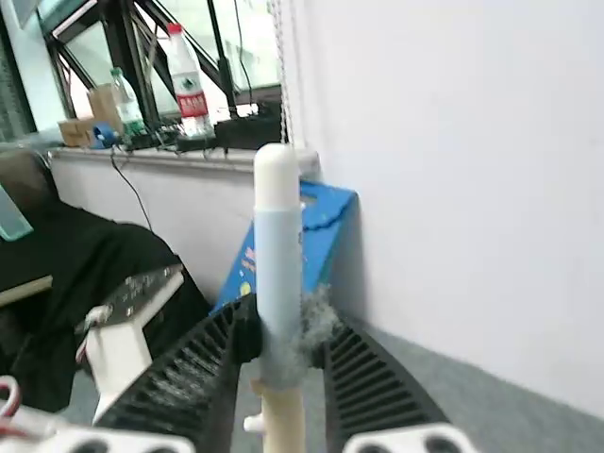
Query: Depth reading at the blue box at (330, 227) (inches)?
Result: 24.1
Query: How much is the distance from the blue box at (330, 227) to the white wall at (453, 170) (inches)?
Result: 7.6
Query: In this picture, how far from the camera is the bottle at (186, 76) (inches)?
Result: 34.1
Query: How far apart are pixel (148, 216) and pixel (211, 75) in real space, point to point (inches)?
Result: 16.1
